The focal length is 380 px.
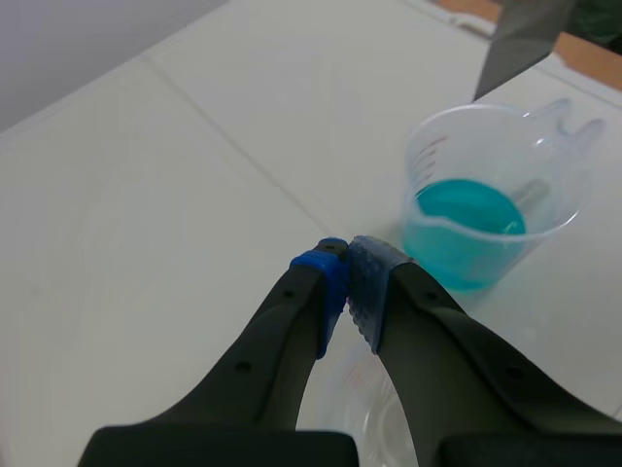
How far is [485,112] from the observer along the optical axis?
0.24 metres

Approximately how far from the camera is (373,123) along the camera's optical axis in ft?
1.18

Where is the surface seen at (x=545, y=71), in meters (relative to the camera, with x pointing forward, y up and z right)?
(0.368, 0.165, 0.225)

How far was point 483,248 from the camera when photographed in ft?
0.73

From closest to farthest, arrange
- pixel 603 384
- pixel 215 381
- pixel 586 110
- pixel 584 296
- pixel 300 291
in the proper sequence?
pixel 215 381 → pixel 300 291 → pixel 603 384 → pixel 584 296 → pixel 586 110

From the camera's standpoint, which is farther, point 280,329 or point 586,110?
point 586,110

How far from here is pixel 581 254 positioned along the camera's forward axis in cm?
27.3

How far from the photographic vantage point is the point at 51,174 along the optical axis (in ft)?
1.20

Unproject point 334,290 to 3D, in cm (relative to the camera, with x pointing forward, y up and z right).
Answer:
(11.0, -1.4, 0.6)

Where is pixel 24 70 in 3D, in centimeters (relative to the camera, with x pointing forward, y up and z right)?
(49.0, 22.1, -37.5)

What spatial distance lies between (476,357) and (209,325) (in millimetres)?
240

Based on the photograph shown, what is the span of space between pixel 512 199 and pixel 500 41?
5.84 inches

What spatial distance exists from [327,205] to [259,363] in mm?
259

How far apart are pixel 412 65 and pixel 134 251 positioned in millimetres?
324

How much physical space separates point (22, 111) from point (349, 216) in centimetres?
49.8

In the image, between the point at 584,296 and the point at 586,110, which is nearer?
the point at 584,296

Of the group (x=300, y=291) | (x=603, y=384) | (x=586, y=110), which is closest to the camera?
(x=300, y=291)

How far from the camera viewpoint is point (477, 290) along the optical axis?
0.884 feet

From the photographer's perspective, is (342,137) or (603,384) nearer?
(603,384)

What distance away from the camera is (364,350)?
0.26 metres

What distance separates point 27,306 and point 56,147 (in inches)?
6.91

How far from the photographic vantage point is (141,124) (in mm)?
390

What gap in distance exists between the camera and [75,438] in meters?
0.24
